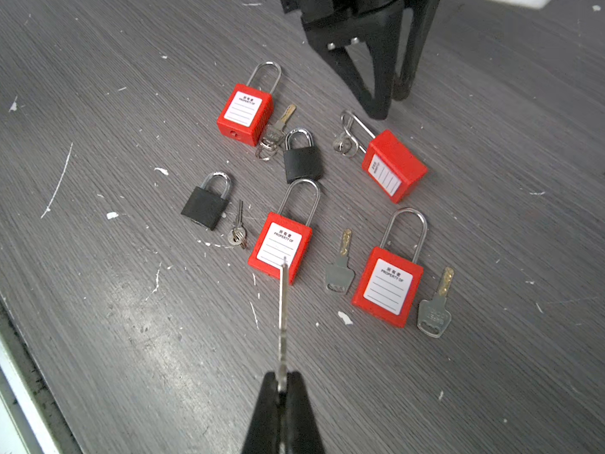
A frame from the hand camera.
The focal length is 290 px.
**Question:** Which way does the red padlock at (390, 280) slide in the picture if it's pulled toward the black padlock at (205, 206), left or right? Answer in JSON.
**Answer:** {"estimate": "left"}

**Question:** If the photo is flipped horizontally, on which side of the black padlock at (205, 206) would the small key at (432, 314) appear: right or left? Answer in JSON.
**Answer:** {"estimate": "left"}

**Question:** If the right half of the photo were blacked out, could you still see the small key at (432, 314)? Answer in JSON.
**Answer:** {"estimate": "no"}

